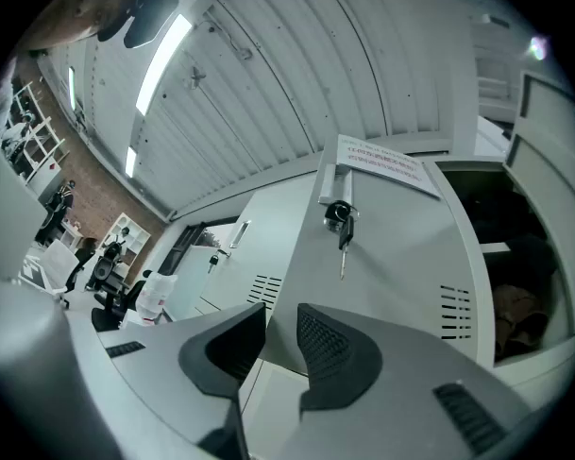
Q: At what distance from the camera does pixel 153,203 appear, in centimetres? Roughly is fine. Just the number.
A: 318
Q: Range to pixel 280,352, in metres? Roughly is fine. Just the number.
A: 0.09
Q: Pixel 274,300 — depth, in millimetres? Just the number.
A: 238
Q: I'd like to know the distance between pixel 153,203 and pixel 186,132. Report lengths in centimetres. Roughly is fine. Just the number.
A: 308
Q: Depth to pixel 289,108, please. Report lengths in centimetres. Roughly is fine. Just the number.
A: 109
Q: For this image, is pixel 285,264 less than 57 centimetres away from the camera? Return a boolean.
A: True
